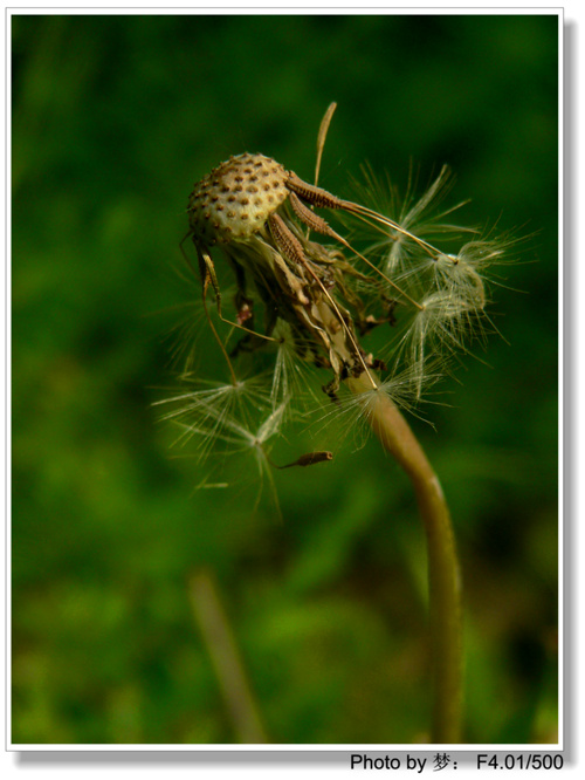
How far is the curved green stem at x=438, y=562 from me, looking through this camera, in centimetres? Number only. 8.4
